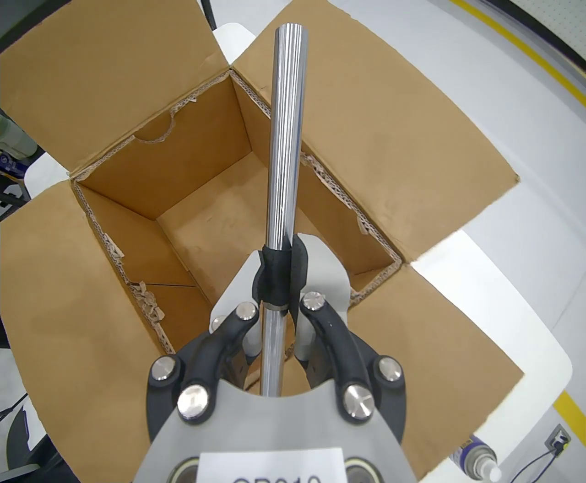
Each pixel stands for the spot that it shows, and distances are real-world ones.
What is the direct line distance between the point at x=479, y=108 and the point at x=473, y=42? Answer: Approximately 54.4 cm.
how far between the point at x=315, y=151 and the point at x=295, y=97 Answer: Approximately 13.3 cm.
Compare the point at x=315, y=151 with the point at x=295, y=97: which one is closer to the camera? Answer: The point at x=295, y=97.
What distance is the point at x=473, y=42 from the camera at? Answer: Approximately 119.7 cm.
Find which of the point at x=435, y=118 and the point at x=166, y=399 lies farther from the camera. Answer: The point at x=435, y=118.
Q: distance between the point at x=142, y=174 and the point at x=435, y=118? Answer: Approximately 35.3 cm.
